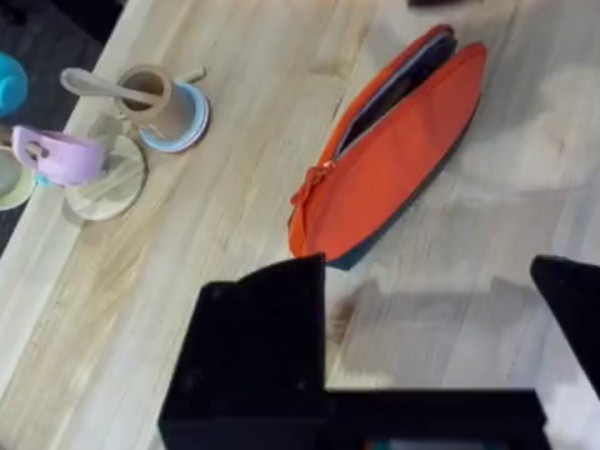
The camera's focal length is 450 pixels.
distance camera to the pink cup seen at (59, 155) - 40cm
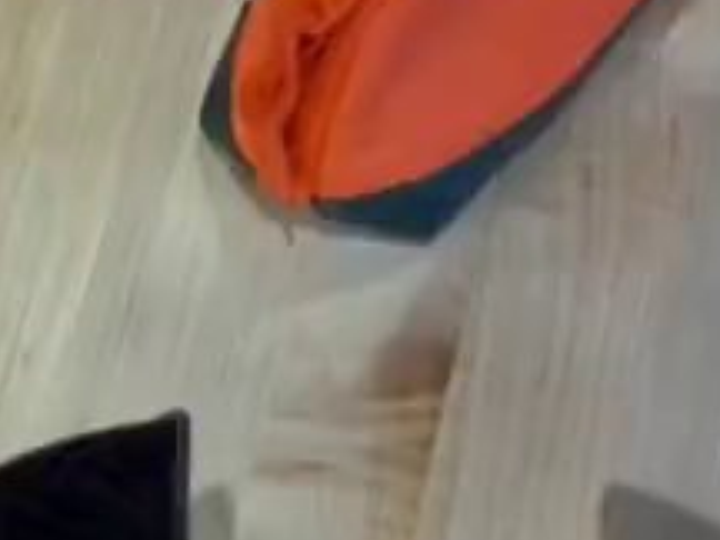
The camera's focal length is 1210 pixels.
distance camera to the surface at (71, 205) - 35cm
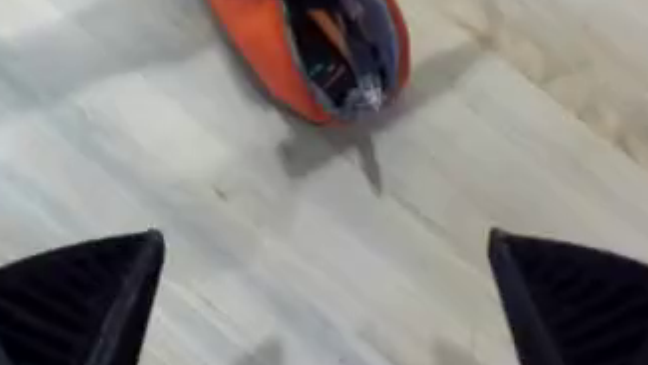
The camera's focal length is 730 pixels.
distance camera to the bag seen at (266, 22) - 46cm
